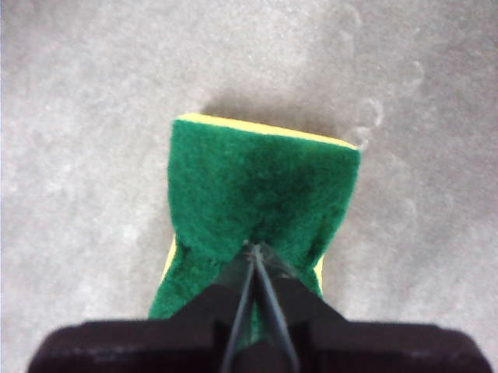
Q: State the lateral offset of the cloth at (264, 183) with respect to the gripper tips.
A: 4 millimetres to the right, roughly.
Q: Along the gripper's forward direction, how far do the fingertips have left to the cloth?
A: I'd say 8 millimetres.
